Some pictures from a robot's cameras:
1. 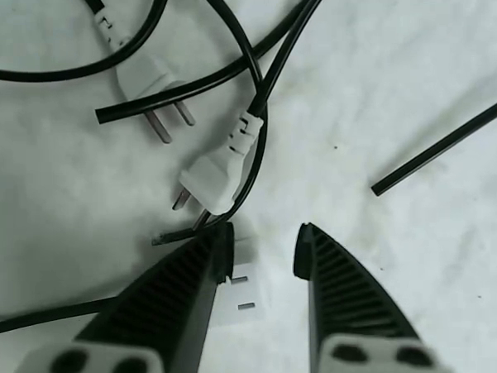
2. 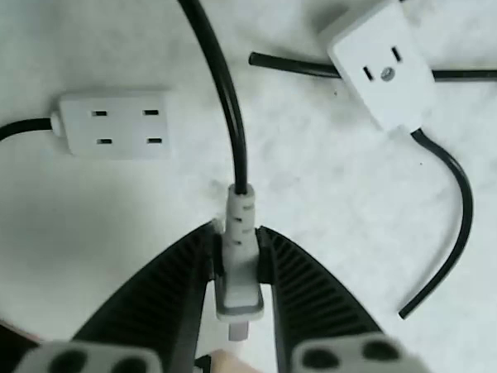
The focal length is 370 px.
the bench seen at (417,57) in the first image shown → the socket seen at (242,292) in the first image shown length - 11.2 cm
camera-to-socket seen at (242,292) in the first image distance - 15.0 cm
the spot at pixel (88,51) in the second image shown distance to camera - 16.8 cm
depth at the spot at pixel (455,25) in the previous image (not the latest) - 13.7 cm
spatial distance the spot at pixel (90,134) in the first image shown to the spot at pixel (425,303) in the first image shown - 16.2 cm
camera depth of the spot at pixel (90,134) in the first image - 15.5 cm
